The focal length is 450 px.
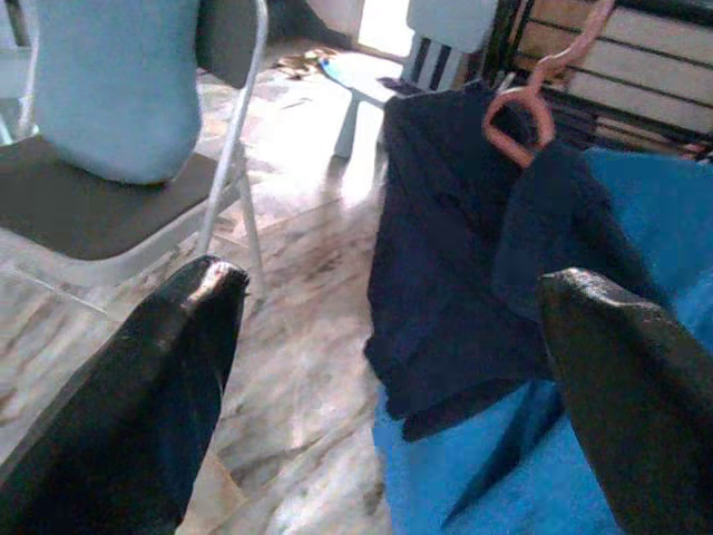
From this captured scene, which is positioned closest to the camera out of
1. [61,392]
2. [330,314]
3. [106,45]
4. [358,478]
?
[61,392]

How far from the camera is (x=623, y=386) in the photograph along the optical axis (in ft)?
0.23

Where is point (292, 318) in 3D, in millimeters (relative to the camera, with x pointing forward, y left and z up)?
(1110, 161, -137)

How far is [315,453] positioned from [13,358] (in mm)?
641

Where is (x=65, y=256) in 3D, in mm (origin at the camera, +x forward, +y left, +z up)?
(596, 389, 7)

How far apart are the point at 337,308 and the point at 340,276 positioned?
0.378ft

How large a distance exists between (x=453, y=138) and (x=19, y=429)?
0.92 meters

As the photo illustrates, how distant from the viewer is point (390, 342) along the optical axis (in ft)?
1.48

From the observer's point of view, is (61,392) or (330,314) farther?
(330,314)

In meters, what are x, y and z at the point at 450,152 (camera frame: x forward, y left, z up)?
(0.364, -0.075, 0.089)

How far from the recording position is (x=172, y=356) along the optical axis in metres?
0.07

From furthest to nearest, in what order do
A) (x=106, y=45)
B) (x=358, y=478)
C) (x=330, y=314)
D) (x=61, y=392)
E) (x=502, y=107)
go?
1. (x=330, y=314)
2. (x=358, y=478)
3. (x=106, y=45)
4. (x=502, y=107)
5. (x=61, y=392)

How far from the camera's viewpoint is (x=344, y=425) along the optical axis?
92.3cm

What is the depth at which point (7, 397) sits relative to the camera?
33.53 inches

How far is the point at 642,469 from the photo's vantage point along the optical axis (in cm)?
6.8

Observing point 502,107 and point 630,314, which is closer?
point 630,314

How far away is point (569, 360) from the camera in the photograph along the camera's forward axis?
3.45 inches

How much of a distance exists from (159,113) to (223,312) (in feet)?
2.30

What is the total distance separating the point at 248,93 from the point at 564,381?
2.387 ft

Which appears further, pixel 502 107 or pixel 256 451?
pixel 256 451

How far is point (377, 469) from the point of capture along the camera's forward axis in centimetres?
86.7

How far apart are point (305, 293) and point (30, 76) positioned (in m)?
0.71

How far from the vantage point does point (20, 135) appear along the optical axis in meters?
0.83
